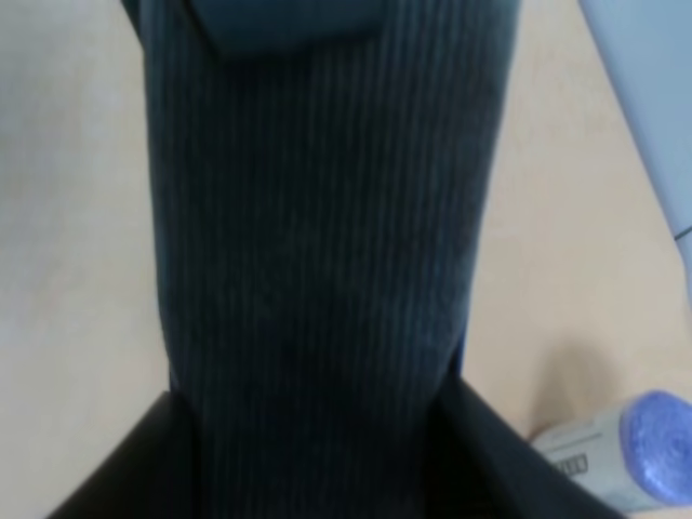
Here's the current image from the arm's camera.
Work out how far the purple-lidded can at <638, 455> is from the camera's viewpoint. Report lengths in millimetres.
348 mm.
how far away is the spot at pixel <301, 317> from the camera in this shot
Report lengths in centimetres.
9.7 cm.
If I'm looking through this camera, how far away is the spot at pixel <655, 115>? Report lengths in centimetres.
61.0 cm.
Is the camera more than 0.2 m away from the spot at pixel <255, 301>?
No.
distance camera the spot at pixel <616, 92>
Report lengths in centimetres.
61.7 cm.
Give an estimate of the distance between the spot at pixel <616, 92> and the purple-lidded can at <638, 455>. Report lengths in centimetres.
38.7 cm.
